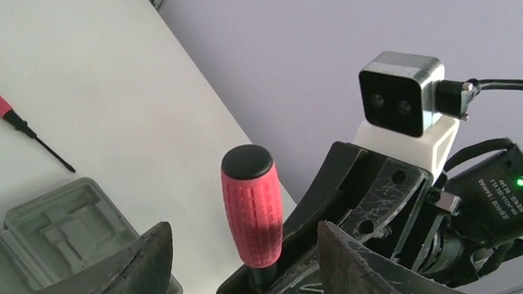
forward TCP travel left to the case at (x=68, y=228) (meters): 0.153
